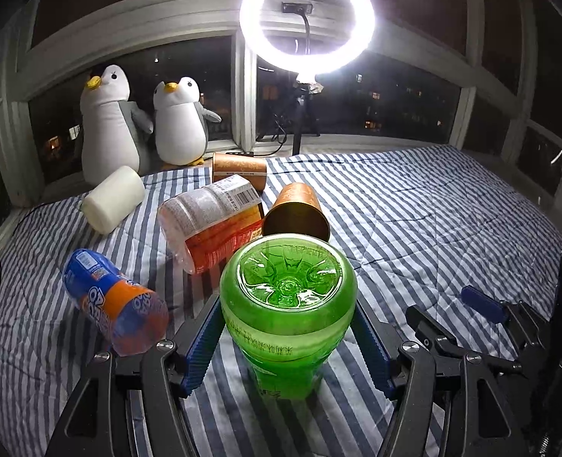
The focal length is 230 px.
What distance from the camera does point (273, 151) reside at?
0.57m

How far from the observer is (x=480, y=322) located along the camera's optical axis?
0.632 ft

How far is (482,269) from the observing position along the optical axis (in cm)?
26.1

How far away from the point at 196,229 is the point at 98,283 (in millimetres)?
110

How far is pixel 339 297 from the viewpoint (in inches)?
3.75

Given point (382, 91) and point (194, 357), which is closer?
point (194, 357)

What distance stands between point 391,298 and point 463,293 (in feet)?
0.28

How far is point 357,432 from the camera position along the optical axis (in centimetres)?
12.5

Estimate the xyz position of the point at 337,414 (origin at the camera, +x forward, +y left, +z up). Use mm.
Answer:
(140, -45, -150)

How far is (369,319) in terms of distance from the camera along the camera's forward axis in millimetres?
93

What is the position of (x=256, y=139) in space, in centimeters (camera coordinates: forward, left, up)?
(61.8, 7.0, 24.8)

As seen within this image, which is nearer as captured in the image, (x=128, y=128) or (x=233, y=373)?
(x=233, y=373)

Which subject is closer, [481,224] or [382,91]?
[481,224]

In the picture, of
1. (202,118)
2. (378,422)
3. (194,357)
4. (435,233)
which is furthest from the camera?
(202,118)

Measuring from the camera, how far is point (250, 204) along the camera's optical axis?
254mm

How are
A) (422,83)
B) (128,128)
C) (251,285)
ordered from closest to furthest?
1. (251,285)
2. (128,128)
3. (422,83)

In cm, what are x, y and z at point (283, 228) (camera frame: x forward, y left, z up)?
(28.4, -0.3, 0.0)

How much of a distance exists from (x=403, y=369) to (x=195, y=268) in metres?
0.21

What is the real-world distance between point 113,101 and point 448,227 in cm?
71.7

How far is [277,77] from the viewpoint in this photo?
538 mm

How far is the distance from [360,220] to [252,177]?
7.27 inches

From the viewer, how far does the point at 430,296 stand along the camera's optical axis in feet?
0.77

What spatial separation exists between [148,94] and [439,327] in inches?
27.45
